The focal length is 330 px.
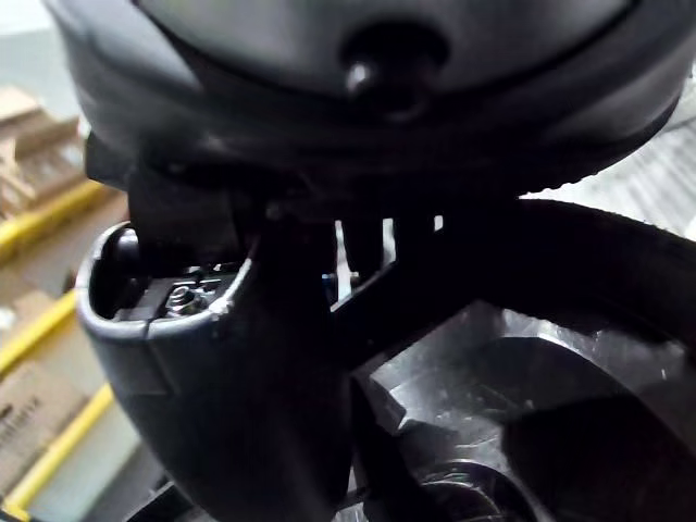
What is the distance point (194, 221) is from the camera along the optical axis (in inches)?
2.24

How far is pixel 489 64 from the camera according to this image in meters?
0.046

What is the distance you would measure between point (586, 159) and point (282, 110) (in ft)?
0.181

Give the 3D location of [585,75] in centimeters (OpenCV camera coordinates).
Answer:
(3.4, -2.8, 4.8)

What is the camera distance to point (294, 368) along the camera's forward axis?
6.4cm

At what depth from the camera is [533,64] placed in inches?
1.83

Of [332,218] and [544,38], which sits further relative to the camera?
[332,218]

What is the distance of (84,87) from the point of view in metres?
0.052

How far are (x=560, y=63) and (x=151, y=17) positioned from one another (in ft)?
0.186

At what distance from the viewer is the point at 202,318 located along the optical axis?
47 mm

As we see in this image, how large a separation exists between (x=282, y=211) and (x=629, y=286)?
8.3 cm

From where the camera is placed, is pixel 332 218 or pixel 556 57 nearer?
pixel 556 57

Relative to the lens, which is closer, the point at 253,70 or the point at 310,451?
the point at 253,70

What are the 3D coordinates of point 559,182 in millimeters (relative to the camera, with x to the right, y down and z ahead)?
(40, -16, 64)

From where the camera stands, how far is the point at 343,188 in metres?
0.062

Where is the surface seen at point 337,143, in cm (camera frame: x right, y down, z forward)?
(-0.3, -2.0, 5.4)

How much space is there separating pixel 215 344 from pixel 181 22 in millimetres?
45

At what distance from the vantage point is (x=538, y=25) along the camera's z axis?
0.042 m

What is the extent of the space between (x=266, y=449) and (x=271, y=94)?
0.061 m

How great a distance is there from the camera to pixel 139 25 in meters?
0.044

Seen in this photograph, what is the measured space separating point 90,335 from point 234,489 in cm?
3.7
